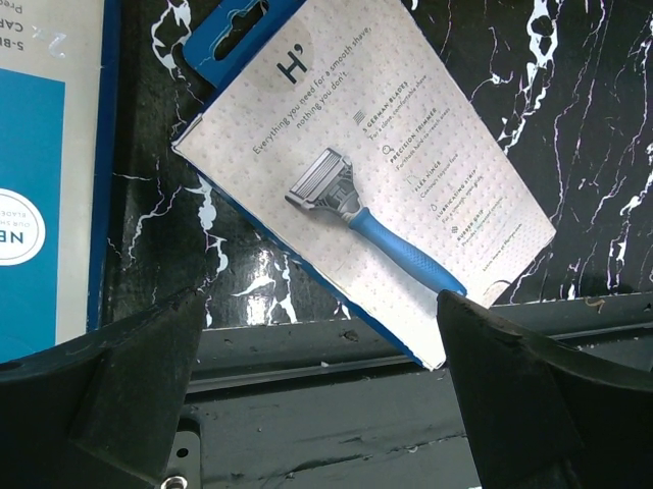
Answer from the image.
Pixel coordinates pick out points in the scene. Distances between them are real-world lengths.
> What's the distance between the point at (86, 313) and the point at (52, 283)?
about 1.7 cm
> How far does the point at (398, 272) lie from the point of view of this shot?
about 20.3 cm
> Can you tell how far the point at (43, 172) is from the camera?
about 14.0 cm
> Quick one: depth of the point at (52, 283)?
about 15.1 cm
